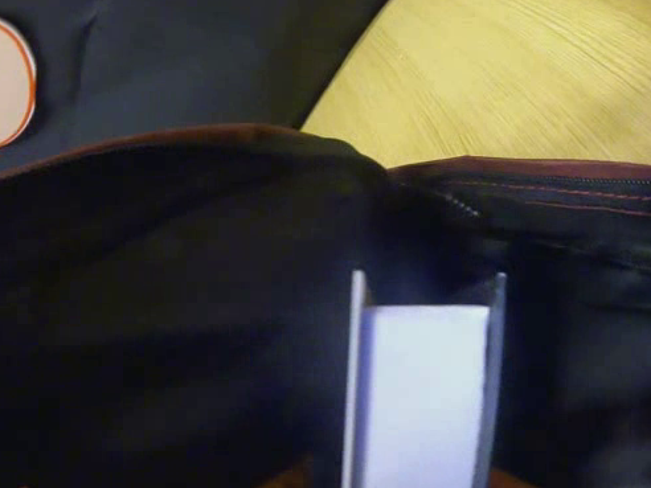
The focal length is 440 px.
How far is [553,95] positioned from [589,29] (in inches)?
2.67

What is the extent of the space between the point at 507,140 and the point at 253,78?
335 millimetres

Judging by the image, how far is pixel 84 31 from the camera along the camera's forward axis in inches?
13.48

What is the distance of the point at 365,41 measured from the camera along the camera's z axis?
18.75 inches

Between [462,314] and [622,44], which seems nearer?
[462,314]

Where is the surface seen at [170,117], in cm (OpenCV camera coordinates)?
(-20.2, -18.9, 50.3)

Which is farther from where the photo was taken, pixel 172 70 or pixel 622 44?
pixel 172 70

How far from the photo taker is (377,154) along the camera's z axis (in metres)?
0.421

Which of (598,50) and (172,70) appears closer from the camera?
(598,50)

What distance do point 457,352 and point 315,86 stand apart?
0.515 meters

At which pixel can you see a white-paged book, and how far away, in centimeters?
(414,458), 8.8 centimeters

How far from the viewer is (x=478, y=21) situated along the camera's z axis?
315 millimetres

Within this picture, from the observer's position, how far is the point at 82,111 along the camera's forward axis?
1.469 ft

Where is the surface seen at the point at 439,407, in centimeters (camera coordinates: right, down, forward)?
(2.7, 4.4, 9.1)

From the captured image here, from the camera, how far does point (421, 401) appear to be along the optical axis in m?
0.092

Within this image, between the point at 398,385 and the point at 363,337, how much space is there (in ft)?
0.051

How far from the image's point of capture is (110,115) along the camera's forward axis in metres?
0.469

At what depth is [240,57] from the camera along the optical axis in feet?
1.469
